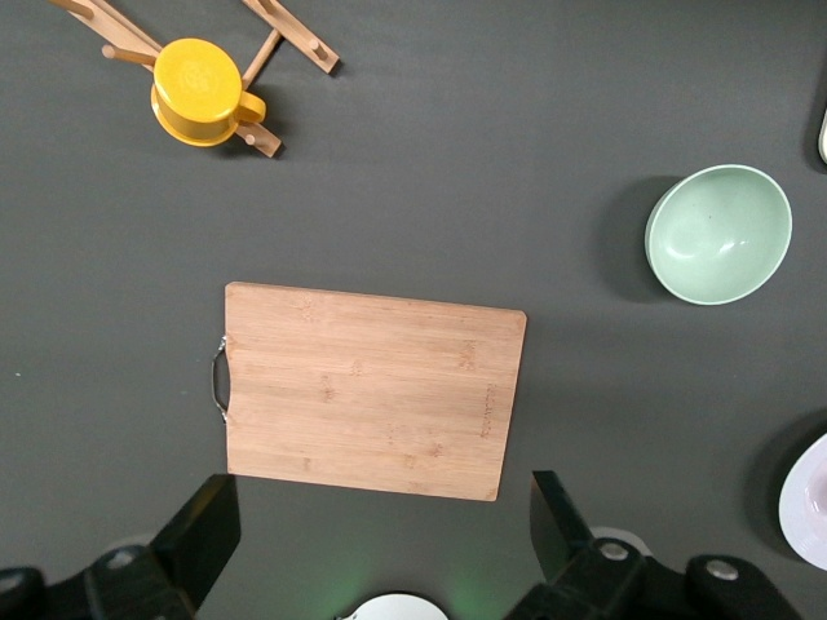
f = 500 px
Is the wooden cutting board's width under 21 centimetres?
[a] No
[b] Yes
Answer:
[a]
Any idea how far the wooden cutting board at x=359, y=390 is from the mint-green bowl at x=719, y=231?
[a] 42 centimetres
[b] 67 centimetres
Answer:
[a]
